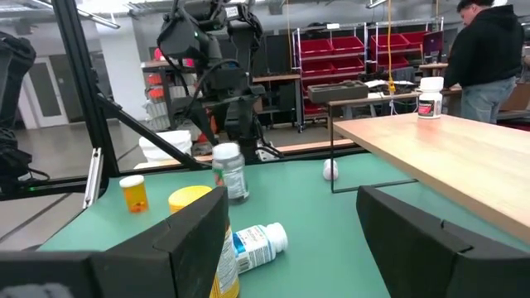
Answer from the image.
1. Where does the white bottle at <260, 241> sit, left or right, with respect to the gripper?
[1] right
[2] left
2
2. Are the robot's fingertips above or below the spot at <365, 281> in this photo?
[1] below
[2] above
2
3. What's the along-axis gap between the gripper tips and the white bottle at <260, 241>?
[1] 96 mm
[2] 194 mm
2
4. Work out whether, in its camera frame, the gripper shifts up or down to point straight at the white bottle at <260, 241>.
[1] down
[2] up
1
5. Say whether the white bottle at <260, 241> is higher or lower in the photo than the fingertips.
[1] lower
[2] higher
1
